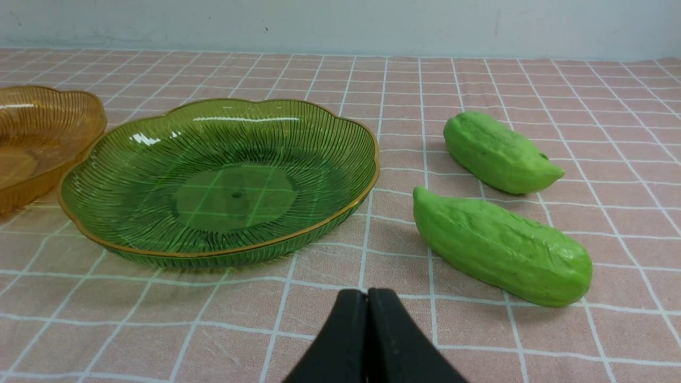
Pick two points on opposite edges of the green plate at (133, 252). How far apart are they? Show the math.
True size ≈ 23.9 cm
Edge pixels: (59, 191), (379, 175)
Size in the image = √((379 - 59)² + (191 - 175)²) = 320 px
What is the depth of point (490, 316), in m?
0.309
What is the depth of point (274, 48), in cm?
75.8
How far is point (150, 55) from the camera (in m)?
0.743
